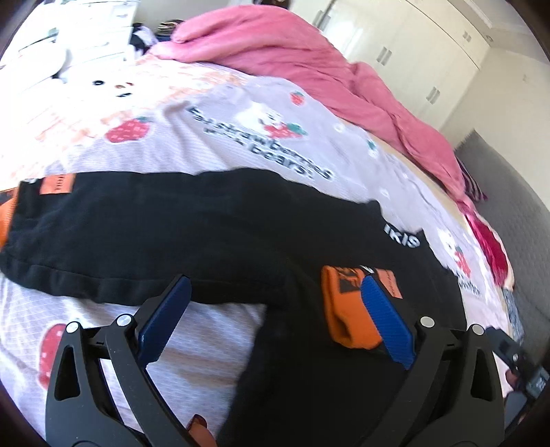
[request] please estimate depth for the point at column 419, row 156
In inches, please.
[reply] About 34.8 inches
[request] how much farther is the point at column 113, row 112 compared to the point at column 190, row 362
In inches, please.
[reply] About 5.3 inches
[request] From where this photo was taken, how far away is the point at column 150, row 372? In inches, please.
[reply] About 3.3 inches
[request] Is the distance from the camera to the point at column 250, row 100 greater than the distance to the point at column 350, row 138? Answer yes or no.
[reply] No
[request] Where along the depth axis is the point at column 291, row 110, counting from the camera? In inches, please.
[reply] About 19.0 inches
